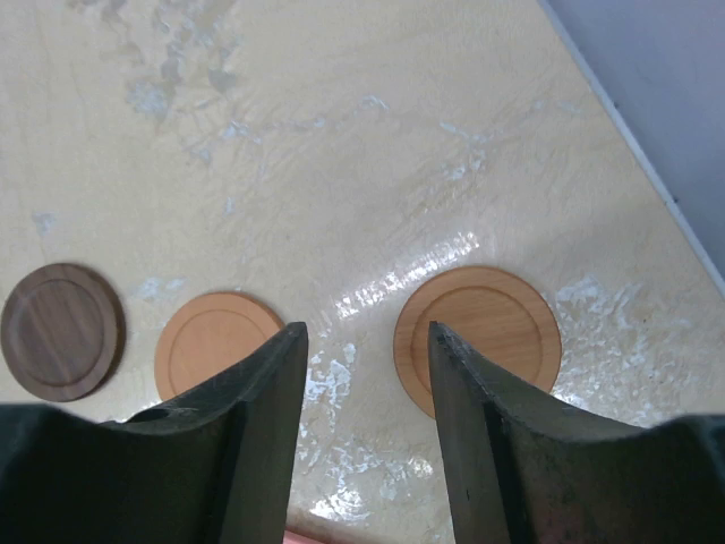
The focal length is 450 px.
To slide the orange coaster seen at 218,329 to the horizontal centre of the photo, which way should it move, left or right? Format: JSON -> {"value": "right"}
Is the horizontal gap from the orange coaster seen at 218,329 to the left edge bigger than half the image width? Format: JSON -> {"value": "no"}
